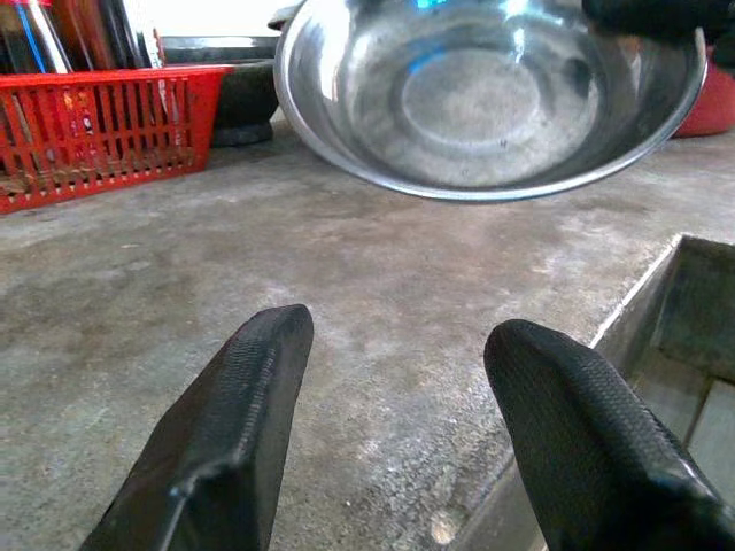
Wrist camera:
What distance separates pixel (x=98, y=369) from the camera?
15.6 cm, roughly.
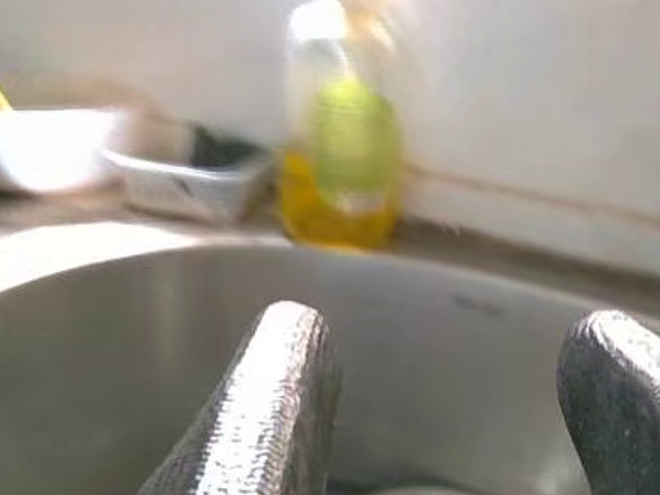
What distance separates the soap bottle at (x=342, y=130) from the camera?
37.8 cm, roughly.
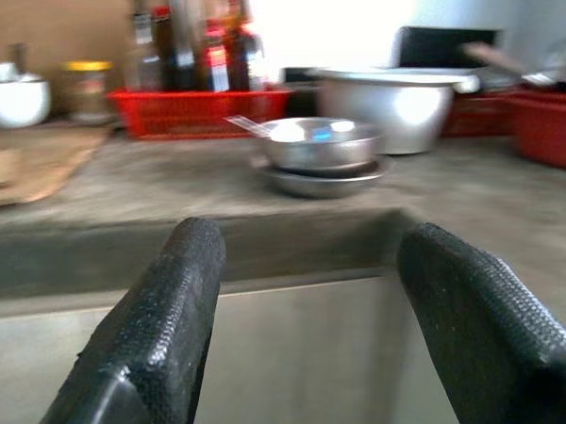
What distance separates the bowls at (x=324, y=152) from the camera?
39.6 cm, roughly.
